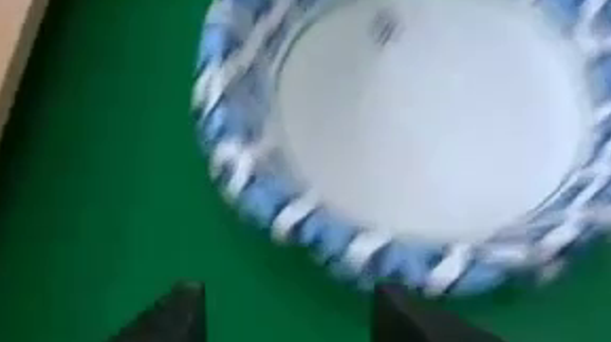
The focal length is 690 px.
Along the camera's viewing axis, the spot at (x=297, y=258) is 291 mm out.
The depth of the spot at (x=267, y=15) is 294 mm.
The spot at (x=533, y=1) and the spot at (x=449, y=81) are 51 mm apart.
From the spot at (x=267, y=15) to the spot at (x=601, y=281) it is 172 mm.
